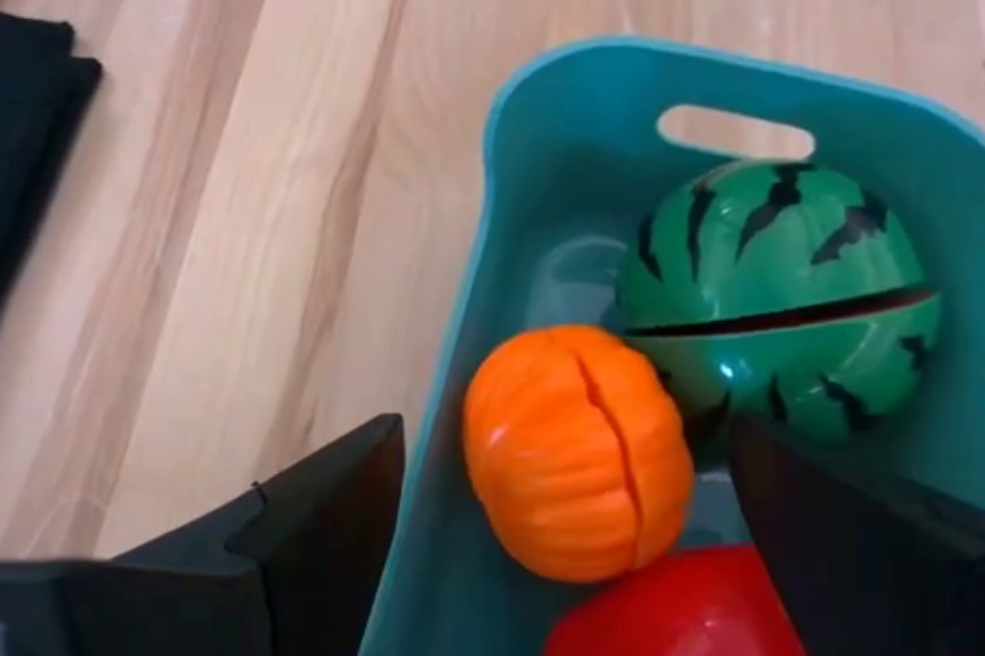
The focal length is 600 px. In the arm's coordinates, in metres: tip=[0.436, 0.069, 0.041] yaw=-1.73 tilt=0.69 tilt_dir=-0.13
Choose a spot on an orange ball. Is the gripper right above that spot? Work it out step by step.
Orange ball: at (579, 452)
Where the gripper would land: (564, 436)
Error right in the picture: about 0.002 m
Error up in the picture: about -0.004 m
Picture right, in the arm's axes = (cos(yaw), sin(yaw)) = (cos(-1.73), sin(-1.73)) = (-0.159, -0.987)
Picture up, in the arm's axes = (-sin(yaw), cos(yaw)) = (0.987, -0.159)
Move = error right * picture right + error up * picture up = 0.002 * (-0.159, -0.987) + (-0.004) * (0.987, -0.159) = (-0.004, -0.001) m
Target = tip + move = (0.436, 0.069) + (-0.004, -0.001) = (0.432, 0.068) m
Length of the move = sqrt((-0.004)^2 + (-0.001)^2) = 0.004 m
Lined up (within 0.02 m)? 0.004 < 0.02, so yes
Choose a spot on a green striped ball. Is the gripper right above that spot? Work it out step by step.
Green striped ball: at (781, 295)
Where the gripper would land: (564, 436)
Error right in the picture: about 0.039 m
Error up in the picture: about 0.022 m
Picture right, in the arm's axes = (cos(yaw), sin(yaw)) = (cos(-1.73), sin(-1.73)) = (-0.159, -0.987)
Picture up, in the arm's axes = (-sin(yaw), cos(yaw)) = (0.987, -0.159)
Move = error right * picture right + error up * picture up = 0.039 * (-0.159, -0.987) + 0.022 * (0.987, -0.159) = (0.016, -0.042) m
Target = tip + move = (0.436, 0.069) + (0.016, -0.042) = (0.452, 0.027) m
Length of the move = sqrt(0.016^2 + (-0.042)^2) = 0.045 m
Lined up (within 0.02 m)? 0.045 >= 0.02, so no
